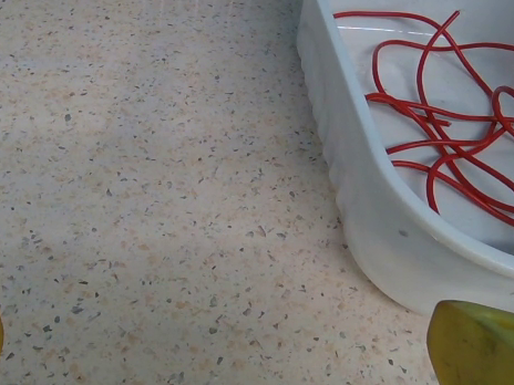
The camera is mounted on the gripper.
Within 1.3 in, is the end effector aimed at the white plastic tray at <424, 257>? no
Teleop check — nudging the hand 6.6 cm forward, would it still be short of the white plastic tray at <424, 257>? no
